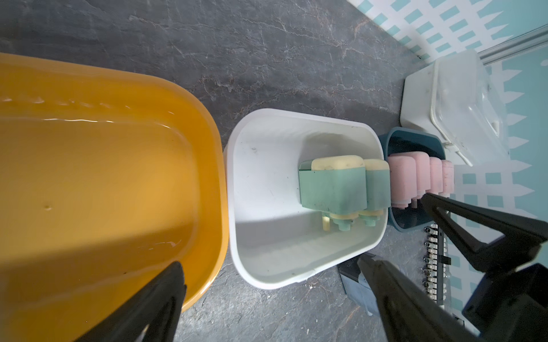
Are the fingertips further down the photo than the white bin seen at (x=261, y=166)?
yes
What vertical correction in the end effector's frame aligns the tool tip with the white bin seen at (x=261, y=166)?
down by 1.0 inches
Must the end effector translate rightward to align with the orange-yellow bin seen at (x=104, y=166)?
no
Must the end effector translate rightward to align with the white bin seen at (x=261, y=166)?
no
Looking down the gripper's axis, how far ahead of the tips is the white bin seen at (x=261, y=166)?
6.4 inches
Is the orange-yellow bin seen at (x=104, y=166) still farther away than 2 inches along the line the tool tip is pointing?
yes
